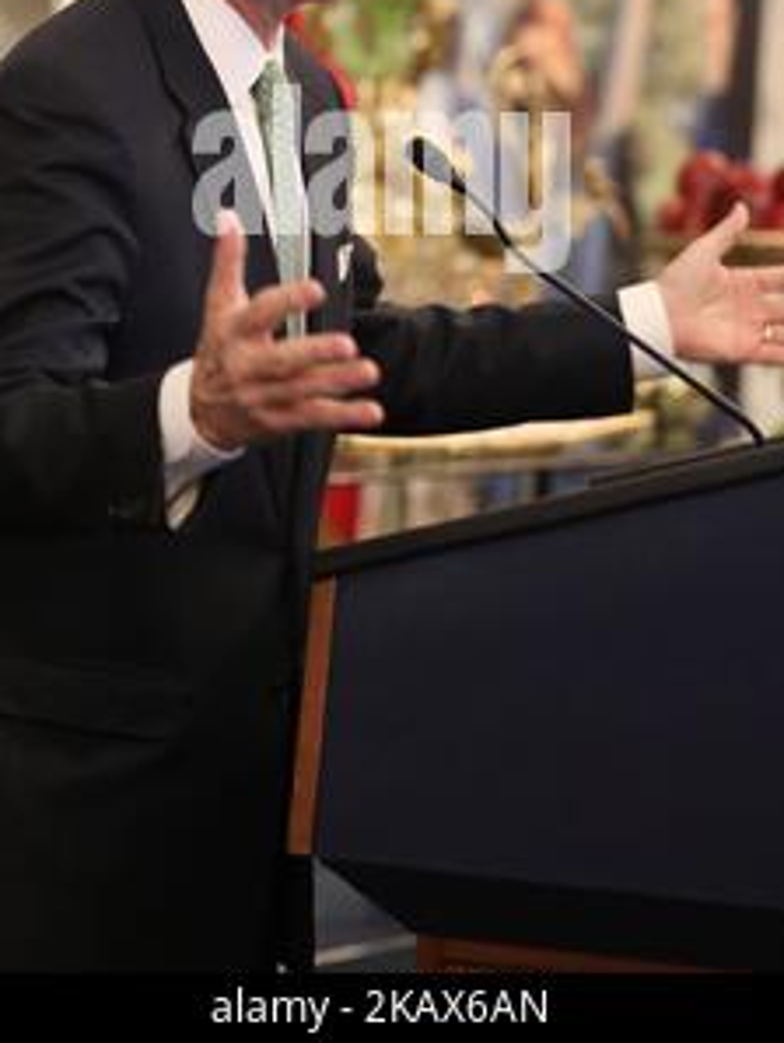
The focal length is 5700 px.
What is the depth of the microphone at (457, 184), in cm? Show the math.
Opposite edges: (409, 145), (755, 444)
Physical size across the line of sight ~ 36.5 cm
Size in pixels = sqrt((755 - 409)**2 + (444 - 145)**2) = 457 px
Distance from the camera = focal length * physical size / size in pixels = 5700 * 36.5 / 457 = 455.3 cm
